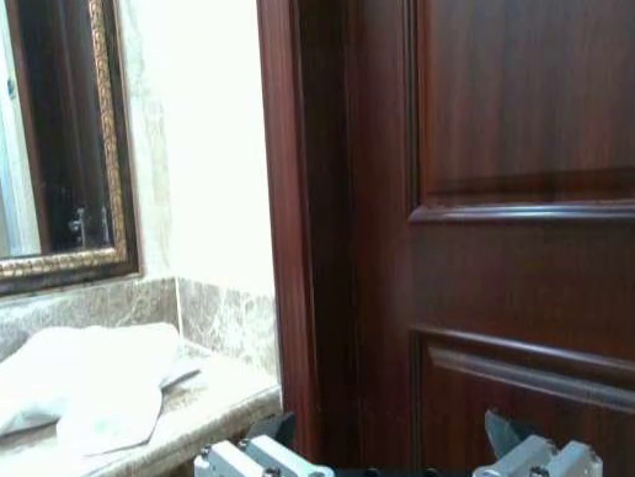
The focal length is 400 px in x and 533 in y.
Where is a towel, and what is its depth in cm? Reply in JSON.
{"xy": [78, 383], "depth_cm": 58.9}
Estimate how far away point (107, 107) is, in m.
0.791
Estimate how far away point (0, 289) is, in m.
0.694
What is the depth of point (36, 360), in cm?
61.0
